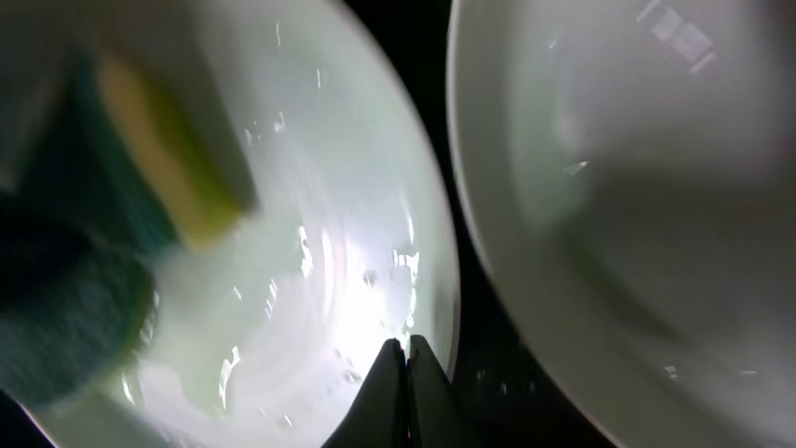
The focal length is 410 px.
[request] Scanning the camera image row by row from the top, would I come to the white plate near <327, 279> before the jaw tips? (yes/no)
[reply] Yes.
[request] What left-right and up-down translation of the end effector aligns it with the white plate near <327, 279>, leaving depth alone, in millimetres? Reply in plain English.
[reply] Just 20 mm to the left and 5 mm up.
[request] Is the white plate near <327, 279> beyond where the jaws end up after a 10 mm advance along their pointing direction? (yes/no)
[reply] yes
